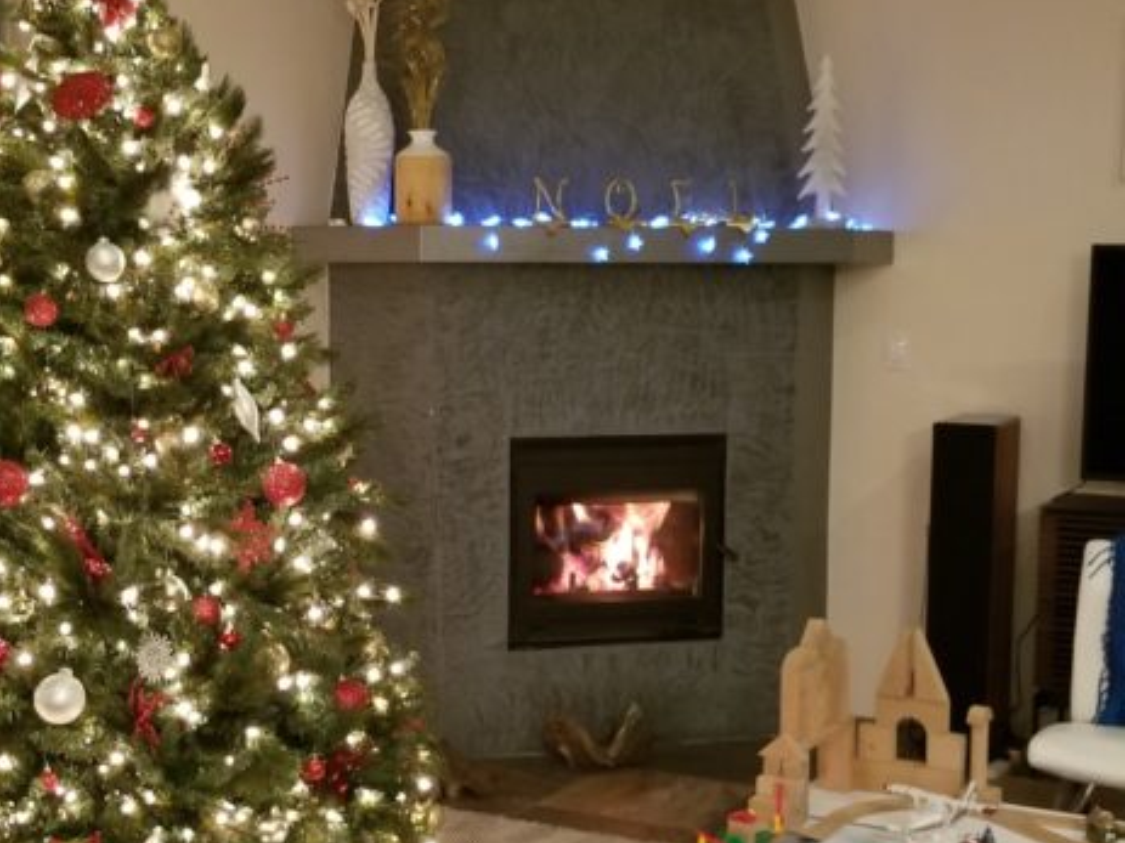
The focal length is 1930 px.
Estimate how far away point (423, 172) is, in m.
5.152
